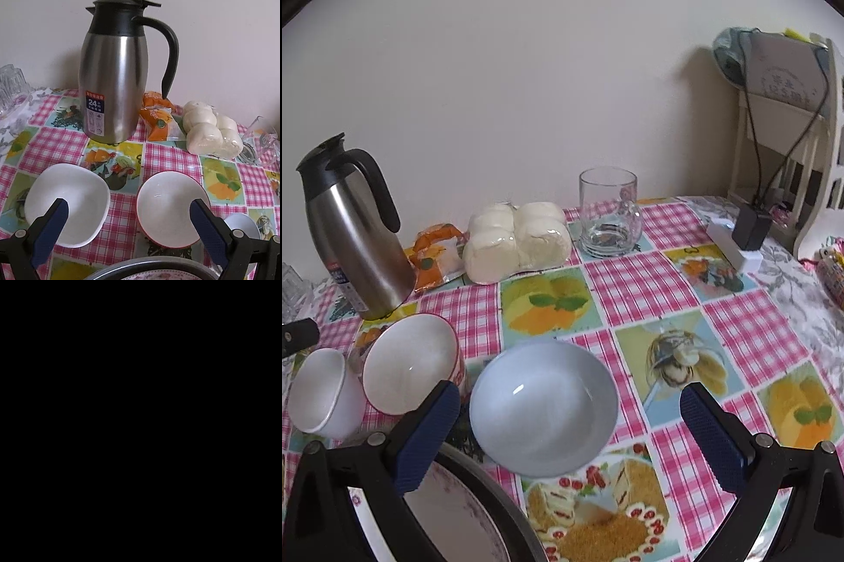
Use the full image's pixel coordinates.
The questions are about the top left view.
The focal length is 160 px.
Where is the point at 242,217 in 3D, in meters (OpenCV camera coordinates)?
(0.181, 0.126, 0.212)

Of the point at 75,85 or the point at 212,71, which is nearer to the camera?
the point at 212,71

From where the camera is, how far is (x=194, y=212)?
98 millimetres

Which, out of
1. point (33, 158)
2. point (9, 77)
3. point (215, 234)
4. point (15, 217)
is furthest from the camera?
point (9, 77)

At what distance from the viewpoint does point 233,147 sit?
31.9cm

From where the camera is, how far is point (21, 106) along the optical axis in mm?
353

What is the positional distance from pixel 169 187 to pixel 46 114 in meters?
0.338

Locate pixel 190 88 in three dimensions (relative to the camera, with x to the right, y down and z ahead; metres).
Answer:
(0.155, -0.157, 0.453)

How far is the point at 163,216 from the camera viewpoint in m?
0.246

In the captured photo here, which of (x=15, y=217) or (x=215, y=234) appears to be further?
(x=15, y=217)

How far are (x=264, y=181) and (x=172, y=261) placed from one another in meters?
0.365

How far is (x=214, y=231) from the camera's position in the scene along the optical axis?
7.1 cm

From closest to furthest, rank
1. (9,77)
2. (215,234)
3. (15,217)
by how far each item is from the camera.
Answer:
(215,234)
(15,217)
(9,77)

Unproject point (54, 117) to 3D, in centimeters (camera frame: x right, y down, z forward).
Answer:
(-21.2, -6.1, 35.5)

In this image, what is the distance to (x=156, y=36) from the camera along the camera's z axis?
13.89 inches

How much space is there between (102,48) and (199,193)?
26.1cm

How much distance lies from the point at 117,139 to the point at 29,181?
0.642ft

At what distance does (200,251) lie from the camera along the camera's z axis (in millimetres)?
211

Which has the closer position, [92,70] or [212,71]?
[92,70]

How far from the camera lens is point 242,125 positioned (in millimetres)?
496

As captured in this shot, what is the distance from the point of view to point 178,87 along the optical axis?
1.490ft

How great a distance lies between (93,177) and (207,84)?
41.7 cm

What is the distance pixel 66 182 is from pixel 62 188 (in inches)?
0.56
